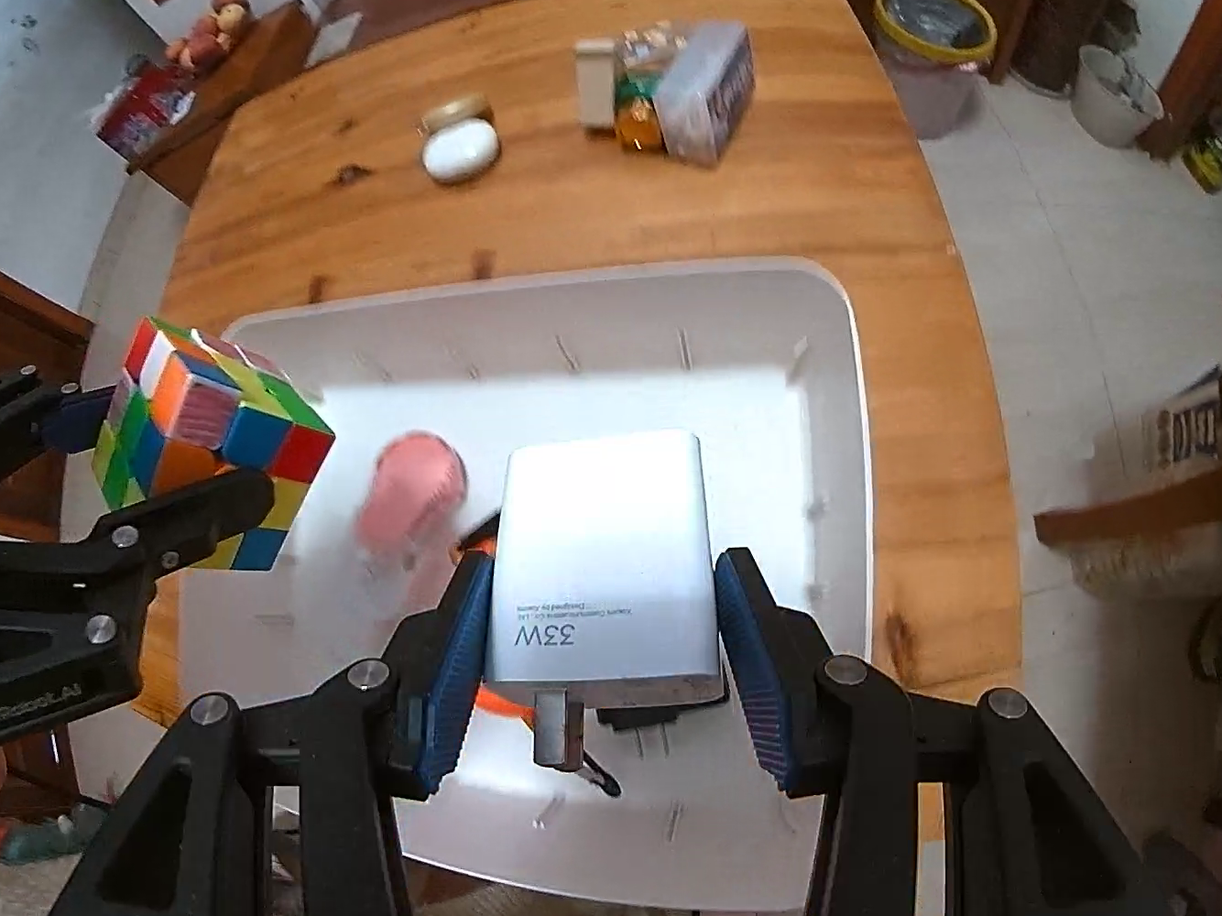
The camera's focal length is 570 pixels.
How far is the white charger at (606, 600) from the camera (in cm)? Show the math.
Physical size: about 4.2 cm
Edge pixels: (491, 610), (714, 591)
Size in the image = sqrt((714 - 491)^2 + (610 - 591)^2) = 224 px
Distance from the camera = focal length * physical size / size in the image = 570 * 4.2 / 224 = 10.7 cm
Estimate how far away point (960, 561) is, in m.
0.229
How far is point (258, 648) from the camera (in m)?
0.258
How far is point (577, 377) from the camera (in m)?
0.290
